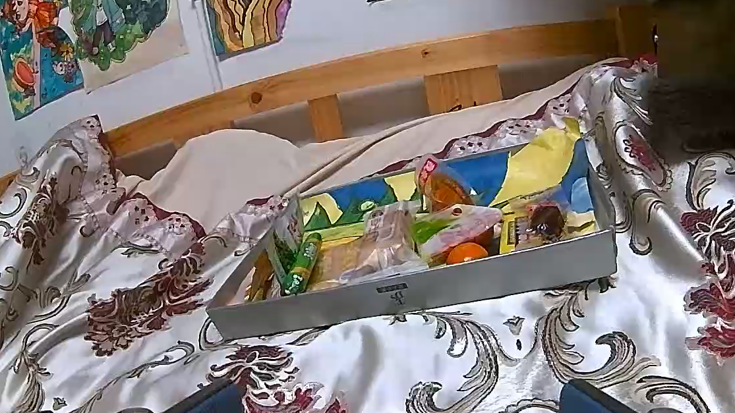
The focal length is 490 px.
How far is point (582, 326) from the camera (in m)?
0.319
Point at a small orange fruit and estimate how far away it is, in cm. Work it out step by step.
Position in the image: (467, 253)
Opposite edges: (447, 255), (486, 248)
Size in pixels = sqrt((486 - 447)^2 + (255 - 248)^2) = 40 px
Actual size: about 3.1 cm
Depth = focal length * actual size / size in pixels = 490 * 3.1 / 40 = 38.0 cm
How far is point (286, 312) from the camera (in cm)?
40.7
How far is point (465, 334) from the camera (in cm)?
33.0
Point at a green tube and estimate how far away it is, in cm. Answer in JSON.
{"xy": [303, 265], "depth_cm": 43.3}
